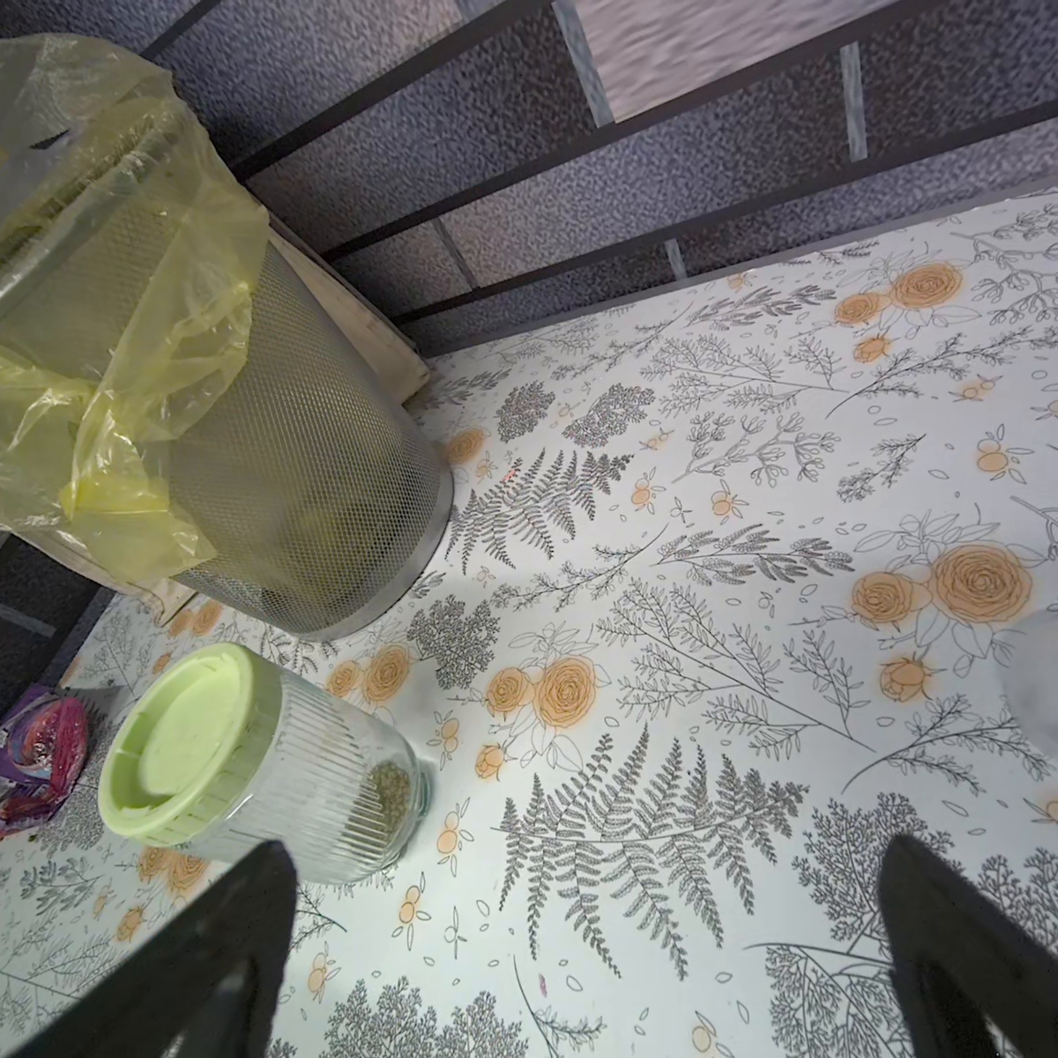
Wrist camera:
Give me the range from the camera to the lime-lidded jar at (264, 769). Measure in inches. 9.8 in
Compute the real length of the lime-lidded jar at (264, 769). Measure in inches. 5.7 in
